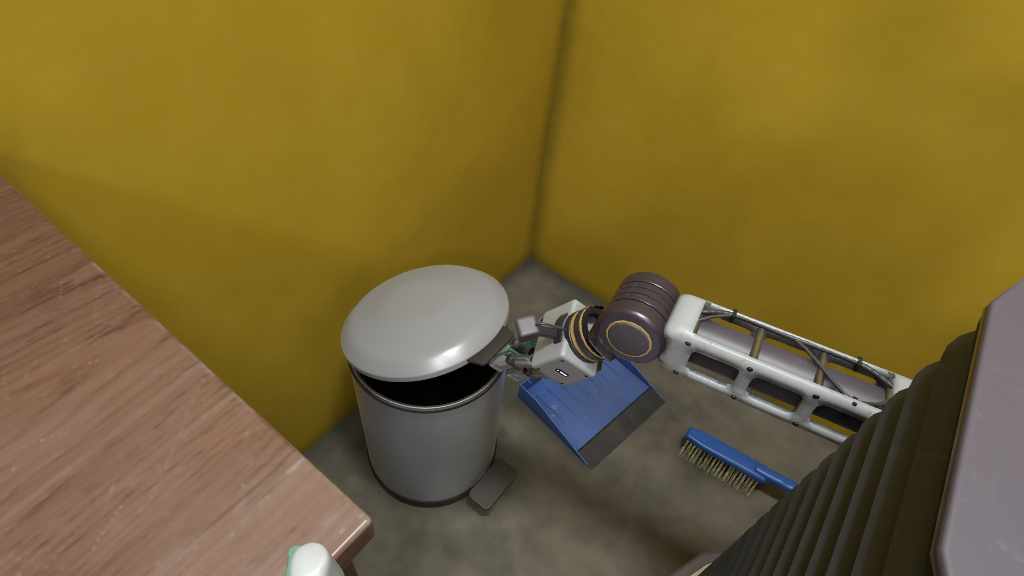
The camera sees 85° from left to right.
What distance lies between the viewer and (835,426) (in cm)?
118.2

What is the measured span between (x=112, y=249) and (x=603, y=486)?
0.884 meters

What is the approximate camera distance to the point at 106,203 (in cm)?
54.4

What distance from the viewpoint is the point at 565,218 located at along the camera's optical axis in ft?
4.377

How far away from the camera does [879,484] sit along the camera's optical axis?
0.300 m

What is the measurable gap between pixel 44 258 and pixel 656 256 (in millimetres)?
1063

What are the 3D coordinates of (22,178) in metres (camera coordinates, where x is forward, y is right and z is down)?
(0.477, -0.415, -0.093)

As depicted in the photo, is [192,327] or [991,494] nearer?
[991,494]

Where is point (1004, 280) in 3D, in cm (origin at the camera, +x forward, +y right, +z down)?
(83.8, 73.3, -1.1)

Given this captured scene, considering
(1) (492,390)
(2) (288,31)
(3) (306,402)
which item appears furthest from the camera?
(3) (306,402)

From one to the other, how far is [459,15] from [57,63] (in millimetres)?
503

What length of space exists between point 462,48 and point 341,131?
0.243 metres

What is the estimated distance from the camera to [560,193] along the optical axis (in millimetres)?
1299

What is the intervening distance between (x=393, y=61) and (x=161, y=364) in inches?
21.90

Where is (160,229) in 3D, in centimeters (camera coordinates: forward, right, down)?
(60.3, -37.7, -6.3)

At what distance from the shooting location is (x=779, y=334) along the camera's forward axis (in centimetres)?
55.4

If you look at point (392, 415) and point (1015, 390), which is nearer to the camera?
point (1015, 390)

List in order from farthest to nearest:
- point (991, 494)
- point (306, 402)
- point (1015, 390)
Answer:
point (306, 402)
point (1015, 390)
point (991, 494)

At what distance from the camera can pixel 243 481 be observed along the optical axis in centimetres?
27.5

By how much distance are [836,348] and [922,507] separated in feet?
3.054

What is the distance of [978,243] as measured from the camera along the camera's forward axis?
2.729 feet

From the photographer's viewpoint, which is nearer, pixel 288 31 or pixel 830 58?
pixel 288 31

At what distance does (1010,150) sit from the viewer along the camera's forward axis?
29.46 inches
